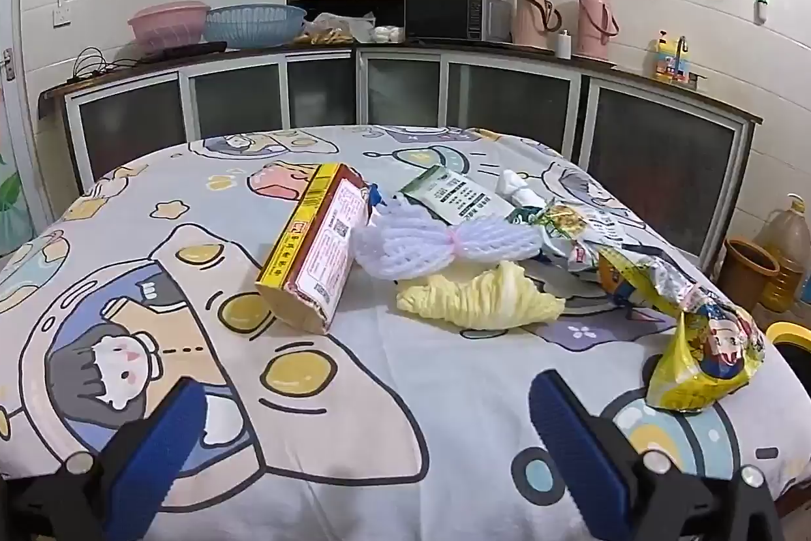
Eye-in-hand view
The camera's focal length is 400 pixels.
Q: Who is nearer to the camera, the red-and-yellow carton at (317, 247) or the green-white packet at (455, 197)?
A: red-and-yellow carton
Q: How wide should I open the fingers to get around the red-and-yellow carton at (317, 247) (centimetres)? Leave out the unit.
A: 5.2
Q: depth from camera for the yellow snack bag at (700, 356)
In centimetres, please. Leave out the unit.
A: 19.5
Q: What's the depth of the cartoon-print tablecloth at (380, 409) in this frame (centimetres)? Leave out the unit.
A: 21.1
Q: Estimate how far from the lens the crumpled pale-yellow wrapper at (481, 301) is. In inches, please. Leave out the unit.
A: 10.6
